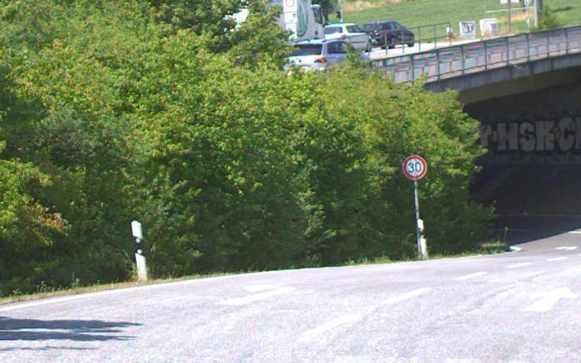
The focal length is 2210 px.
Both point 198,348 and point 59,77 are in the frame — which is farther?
point 59,77

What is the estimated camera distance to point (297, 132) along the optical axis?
40.9 m

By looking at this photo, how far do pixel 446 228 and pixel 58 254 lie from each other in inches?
955

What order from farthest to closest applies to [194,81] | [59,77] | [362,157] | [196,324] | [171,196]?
[362,157] → [194,81] → [171,196] → [59,77] → [196,324]

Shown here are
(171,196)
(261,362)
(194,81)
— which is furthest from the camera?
(194,81)

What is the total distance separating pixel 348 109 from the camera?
159 feet

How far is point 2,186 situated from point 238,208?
12758mm

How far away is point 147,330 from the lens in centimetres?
1898

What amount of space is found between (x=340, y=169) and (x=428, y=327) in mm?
28091

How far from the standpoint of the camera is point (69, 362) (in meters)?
15.6

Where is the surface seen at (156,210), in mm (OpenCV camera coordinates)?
(-2042, 436, 33644)

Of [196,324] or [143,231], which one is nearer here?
[196,324]

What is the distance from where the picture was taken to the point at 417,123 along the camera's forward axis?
55.3 m

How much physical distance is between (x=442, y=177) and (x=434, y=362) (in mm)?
38547

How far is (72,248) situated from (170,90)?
236 inches

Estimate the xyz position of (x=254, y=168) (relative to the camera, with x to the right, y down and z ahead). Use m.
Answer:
(-0.61, -0.21, 37.51)

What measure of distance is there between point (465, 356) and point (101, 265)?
1307 cm

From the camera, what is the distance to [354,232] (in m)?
46.8

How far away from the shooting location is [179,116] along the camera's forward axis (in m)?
35.8

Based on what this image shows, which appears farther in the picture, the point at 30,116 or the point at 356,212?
the point at 356,212

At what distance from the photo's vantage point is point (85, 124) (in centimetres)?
3036

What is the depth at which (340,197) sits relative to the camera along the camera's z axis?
47.9 metres

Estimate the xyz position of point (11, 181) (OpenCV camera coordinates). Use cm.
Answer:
(-336, 1, 2646)
